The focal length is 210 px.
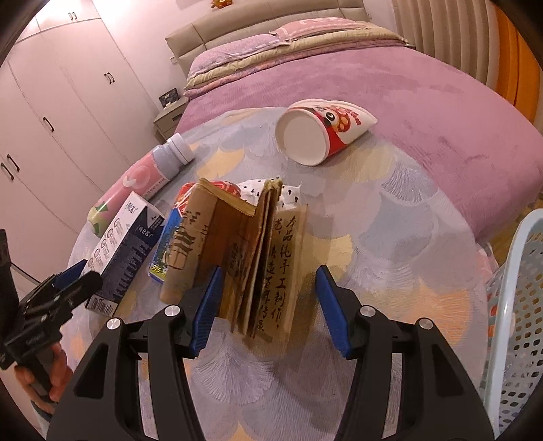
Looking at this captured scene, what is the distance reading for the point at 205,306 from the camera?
8.3 centimetres

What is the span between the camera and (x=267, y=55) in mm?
1045

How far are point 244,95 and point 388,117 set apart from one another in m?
0.678

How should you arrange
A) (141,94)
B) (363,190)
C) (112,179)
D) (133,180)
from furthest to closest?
1. (141,94)
2. (112,179)
3. (133,180)
4. (363,190)

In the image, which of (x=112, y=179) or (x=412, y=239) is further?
(x=112, y=179)

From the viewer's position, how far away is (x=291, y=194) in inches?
6.30

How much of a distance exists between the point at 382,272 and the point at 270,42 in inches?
59.27

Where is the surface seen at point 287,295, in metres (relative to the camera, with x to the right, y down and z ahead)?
(0.008, 0.039, 0.105)

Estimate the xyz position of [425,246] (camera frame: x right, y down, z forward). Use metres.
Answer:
(0.101, 0.017, 0.109)

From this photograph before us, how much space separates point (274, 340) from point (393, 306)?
0.245 ft

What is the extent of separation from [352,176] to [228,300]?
129mm

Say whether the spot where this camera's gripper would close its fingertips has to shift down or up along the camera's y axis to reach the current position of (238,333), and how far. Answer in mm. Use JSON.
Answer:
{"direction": "down", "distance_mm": 38}

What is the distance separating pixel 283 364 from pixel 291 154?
0.165 metres

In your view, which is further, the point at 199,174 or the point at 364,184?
the point at 199,174

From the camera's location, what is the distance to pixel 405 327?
0.067 metres

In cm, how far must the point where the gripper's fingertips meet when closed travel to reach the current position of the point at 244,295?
2.9

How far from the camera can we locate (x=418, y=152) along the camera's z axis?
37.5 centimetres

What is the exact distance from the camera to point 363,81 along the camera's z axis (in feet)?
2.092

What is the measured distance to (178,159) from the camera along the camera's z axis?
22.0cm

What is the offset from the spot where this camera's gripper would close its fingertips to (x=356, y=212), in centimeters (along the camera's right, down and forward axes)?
(5.9, -4.2, 1.0)

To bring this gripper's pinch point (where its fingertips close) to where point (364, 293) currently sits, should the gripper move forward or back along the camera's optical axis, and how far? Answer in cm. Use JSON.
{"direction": "back", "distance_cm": 1.8}

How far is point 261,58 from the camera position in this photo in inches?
41.59

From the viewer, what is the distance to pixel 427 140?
38.5cm

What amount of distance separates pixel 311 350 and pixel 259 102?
2.807ft

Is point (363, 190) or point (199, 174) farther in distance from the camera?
point (199, 174)

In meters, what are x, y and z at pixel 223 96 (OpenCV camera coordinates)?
(-0.260, -0.672, 0.968)

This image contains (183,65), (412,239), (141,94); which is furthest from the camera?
(141,94)
